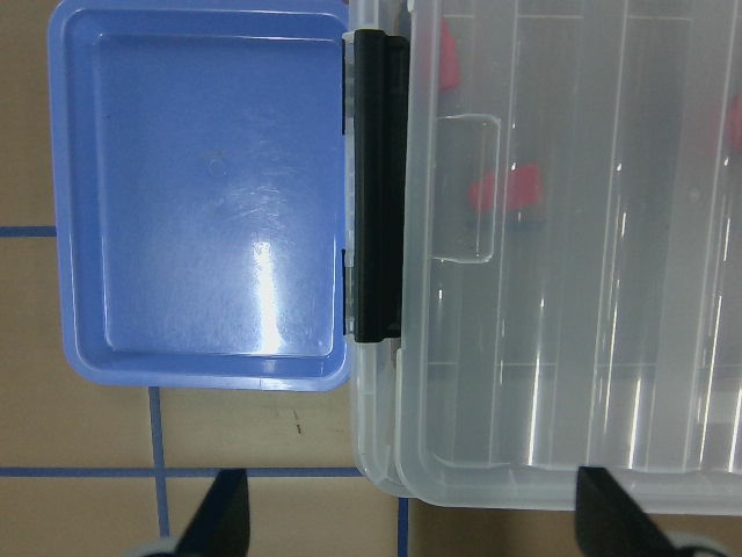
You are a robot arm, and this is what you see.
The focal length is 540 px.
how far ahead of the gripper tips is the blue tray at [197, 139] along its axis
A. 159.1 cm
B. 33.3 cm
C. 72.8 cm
B
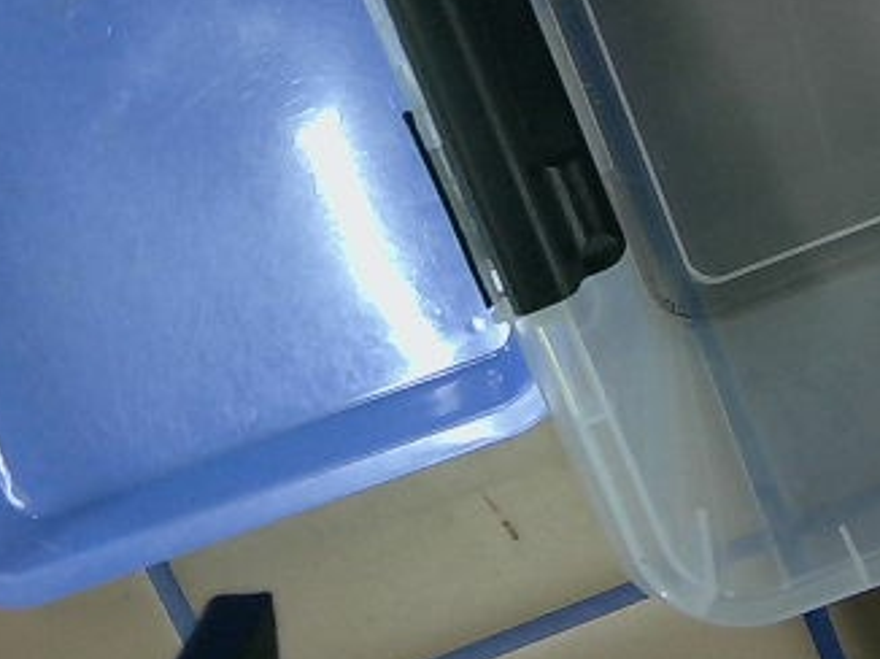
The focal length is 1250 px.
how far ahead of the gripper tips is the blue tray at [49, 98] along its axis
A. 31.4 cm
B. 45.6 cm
A
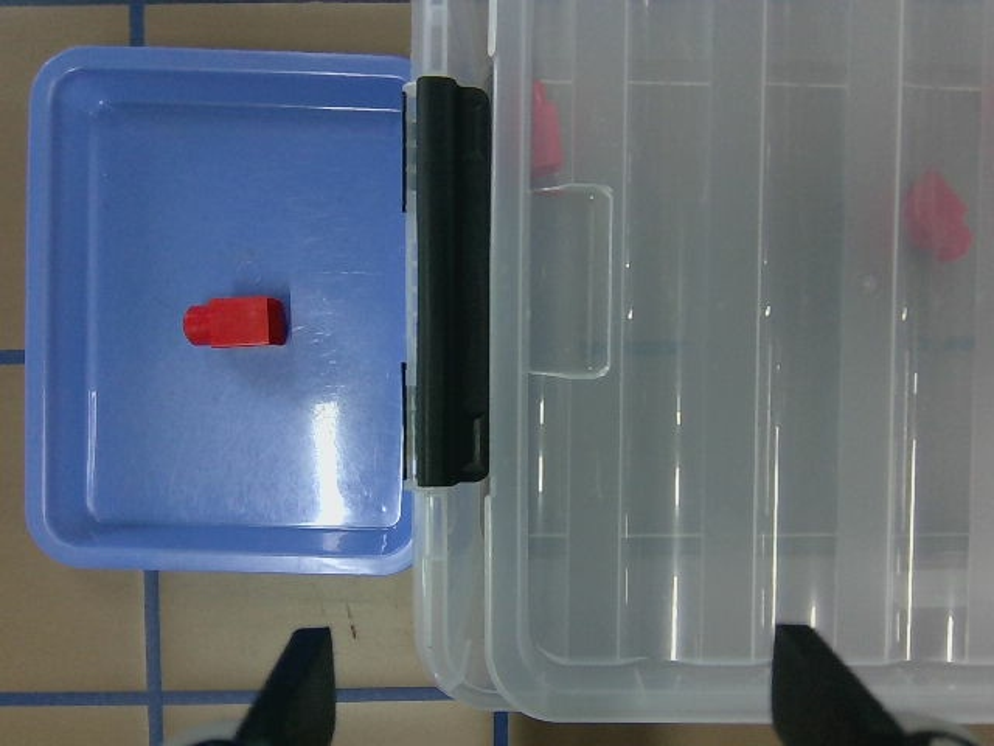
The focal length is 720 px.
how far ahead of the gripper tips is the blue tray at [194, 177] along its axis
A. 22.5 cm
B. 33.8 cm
B
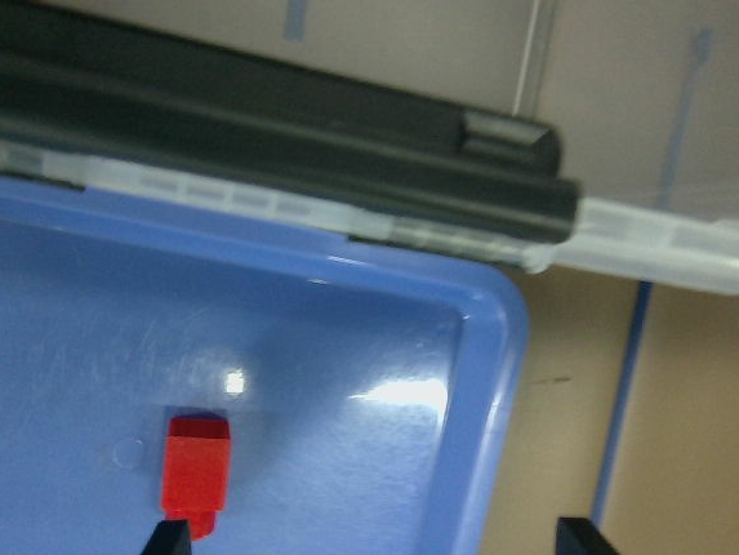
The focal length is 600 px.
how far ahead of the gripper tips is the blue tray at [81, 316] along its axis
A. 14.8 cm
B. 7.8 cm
A
